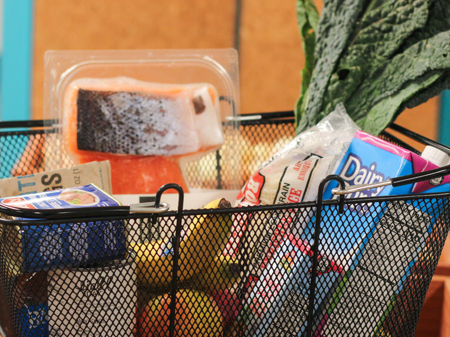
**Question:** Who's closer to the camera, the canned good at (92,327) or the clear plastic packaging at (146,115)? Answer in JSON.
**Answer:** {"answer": "canned good"}

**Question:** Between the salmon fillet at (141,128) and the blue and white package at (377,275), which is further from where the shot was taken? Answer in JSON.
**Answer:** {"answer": "salmon fillet"}

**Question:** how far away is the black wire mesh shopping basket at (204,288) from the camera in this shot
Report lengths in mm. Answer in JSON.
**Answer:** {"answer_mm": 876}

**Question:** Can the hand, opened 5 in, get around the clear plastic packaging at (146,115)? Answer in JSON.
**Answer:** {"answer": false}

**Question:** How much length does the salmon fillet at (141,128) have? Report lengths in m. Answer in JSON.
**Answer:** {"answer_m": 0.161}

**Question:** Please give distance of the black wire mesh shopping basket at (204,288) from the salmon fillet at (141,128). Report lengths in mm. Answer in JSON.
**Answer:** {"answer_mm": 233}

